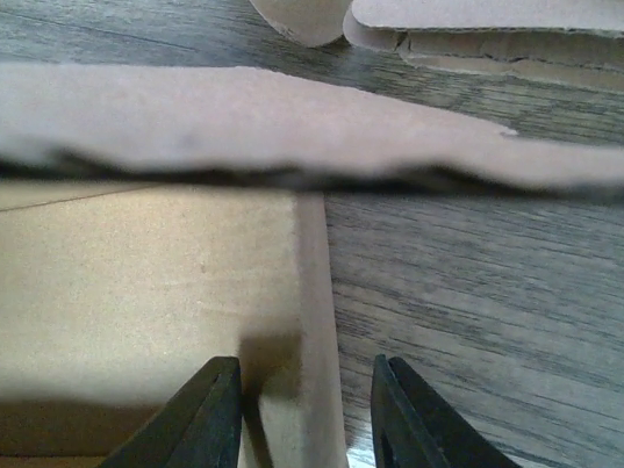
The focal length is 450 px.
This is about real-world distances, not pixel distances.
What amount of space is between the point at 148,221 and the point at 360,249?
0.066m

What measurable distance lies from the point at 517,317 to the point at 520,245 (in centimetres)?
2.0

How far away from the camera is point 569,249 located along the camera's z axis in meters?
0.126

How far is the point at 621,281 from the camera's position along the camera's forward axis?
122 mm

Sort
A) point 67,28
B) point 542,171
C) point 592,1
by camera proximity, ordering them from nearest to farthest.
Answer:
1. point 592,1
2. point 542,171
3. point 67,28

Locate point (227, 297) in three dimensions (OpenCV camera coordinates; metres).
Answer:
(-0.024, 0.018, 0.128)

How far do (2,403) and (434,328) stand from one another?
13.6 cm

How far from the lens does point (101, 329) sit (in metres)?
0.137

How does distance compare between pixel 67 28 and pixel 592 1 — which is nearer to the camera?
pixel 592 1

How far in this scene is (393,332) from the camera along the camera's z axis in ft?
0.436

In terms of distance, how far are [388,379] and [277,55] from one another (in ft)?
0.371

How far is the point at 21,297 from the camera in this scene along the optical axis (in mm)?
145

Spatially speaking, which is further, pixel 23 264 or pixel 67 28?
pixel 67 28

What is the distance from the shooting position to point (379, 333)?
134 mm

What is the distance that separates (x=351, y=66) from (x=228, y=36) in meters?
0.046

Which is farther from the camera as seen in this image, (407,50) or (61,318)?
(61,318)

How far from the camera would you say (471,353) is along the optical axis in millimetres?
128

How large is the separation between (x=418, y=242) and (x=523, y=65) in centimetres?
5.4

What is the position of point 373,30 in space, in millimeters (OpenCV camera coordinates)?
(16, -53, 116)

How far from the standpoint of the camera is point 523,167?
13.0cm

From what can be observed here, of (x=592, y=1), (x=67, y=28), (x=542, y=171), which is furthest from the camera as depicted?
(x=67, y=28)

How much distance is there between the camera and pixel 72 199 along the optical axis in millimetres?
145

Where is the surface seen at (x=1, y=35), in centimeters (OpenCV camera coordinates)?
(-12.8, -8.2, 17.9)
